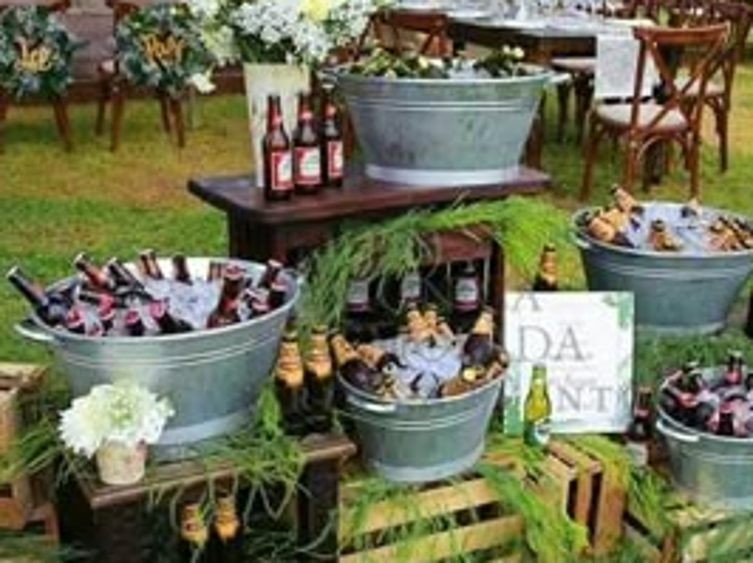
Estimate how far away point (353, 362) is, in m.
2.166
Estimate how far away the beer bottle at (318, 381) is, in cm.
201.7
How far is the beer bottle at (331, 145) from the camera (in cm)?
225.5
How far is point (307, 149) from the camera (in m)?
2.209
